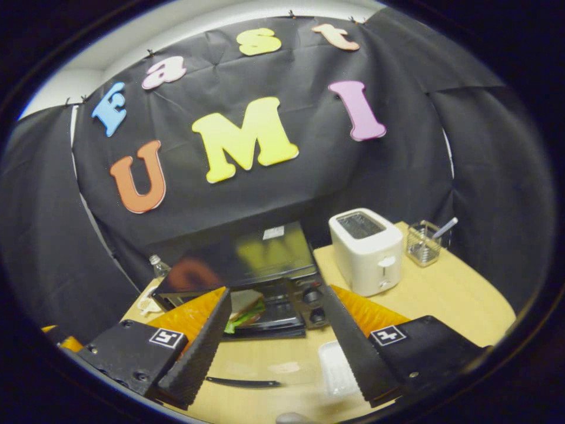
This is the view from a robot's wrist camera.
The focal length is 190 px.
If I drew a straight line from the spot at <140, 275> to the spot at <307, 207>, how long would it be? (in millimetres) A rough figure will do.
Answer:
about 952 millimeters
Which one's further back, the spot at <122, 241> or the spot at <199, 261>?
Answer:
the spot at <122, 241>
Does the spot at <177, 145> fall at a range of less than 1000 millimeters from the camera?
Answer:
yes
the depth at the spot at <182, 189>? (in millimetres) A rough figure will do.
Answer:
about 667 millimeters
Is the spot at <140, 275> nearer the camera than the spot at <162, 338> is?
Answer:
no
